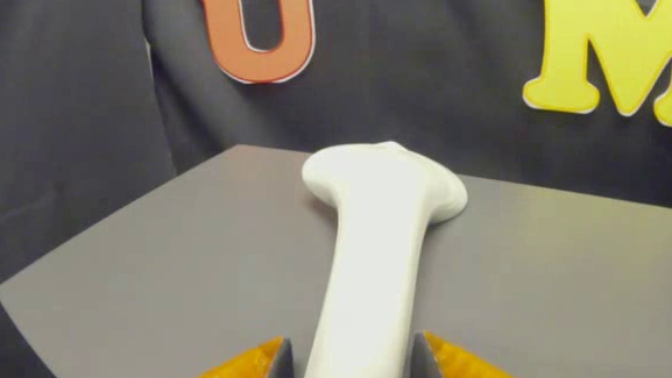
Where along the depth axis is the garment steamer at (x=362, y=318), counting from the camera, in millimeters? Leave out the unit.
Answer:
132
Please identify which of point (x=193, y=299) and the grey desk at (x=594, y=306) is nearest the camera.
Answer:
grey desk at (x=594, y=306)
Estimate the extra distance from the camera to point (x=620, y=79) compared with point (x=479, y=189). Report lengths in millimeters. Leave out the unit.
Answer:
125
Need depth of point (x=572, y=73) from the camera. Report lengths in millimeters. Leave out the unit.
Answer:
425
